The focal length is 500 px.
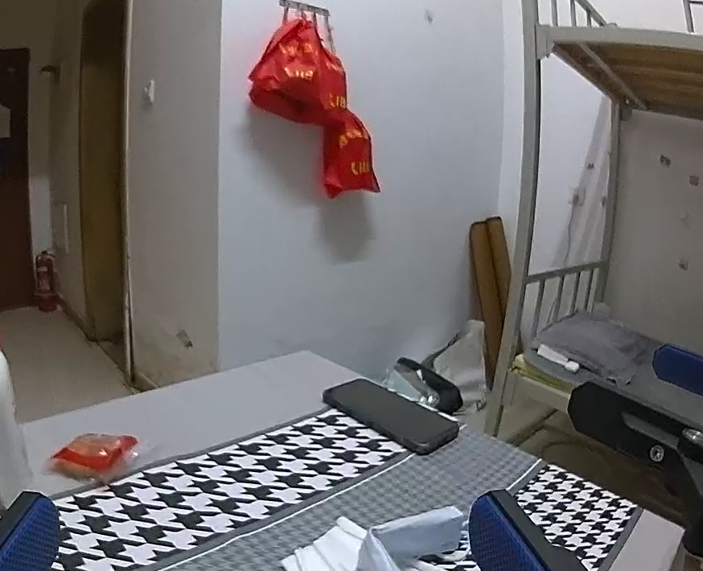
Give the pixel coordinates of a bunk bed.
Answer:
[675,81]

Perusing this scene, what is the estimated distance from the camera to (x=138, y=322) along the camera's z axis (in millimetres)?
2059

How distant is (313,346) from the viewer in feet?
5.90

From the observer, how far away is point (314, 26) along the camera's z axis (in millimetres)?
1452

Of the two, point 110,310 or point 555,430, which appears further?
point 110,310

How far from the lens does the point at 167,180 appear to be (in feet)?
5.46

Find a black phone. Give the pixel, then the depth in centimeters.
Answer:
(392, 414), 56.5 centimeters

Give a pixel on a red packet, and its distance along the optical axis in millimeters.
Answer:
(95, 454), 400 millimeters

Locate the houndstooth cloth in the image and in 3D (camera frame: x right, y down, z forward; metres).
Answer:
(195, 515), at (-0.129, 0.195, 0.374)

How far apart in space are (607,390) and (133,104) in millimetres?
2103

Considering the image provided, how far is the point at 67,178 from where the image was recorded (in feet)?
9.06

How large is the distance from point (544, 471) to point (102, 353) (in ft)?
8.59

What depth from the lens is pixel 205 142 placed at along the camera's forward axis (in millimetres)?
1447

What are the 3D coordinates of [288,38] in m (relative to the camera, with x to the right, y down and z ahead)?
(-0.164, -0.776, 1.402)

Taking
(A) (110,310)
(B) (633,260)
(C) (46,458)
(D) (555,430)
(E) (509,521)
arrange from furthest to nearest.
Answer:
(A) (110,310) > (B) (633,260) > (D) (555,430) > (C) (46,458) > (E) (509,521)

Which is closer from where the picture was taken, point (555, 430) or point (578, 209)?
point (555, 430)

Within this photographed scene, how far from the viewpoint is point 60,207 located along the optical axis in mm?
2960

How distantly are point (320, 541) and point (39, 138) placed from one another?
3.83 metres

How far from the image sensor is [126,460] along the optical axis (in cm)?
41.5

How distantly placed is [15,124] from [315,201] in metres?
2.81

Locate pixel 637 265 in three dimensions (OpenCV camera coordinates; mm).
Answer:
(1328, -130, 2017)
